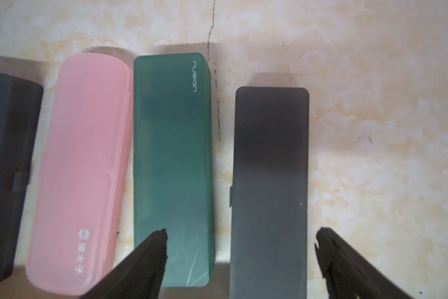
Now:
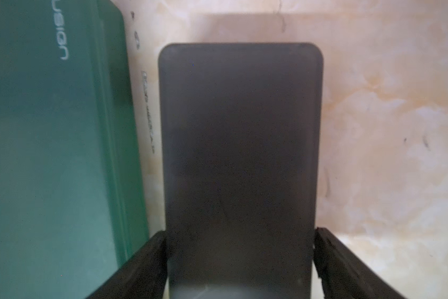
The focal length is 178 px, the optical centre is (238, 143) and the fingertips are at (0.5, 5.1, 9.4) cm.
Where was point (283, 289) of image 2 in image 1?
[292, 208]
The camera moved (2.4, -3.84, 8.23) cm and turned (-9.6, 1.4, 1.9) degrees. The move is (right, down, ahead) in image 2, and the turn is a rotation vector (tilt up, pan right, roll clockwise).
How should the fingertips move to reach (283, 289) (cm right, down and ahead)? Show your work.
In image 1: (292, 208)
Lens distortion: small
Corrected for the turn = (292, 208) rotated by (9.6, -1.4, -1.9) degrees = (287, 174)
Parallax in y = 174 - 289 = -115 px
Pixels from centre = 174 - 143 = 31 px
Depth = (focal length · move down - pixels from centre · move ahead) / parallax = (178 · (-3.84) - 31 · 8.23) / (-115) = (-683.52 - 255.13) / (-115) = -938.65 / (-115) = 8.2 cm
Right of the camera ≈ 2.1 cm
Down from the camera ≈ 6.2 cm
Offset = (right, down, depth) - fingertips = (2.1, 6.2, 8.2) - (0.5, 5.1, 9.4) = (1.6, 1.1, -1.2) cm
If I closed now, would that point be between the fingertips? yes
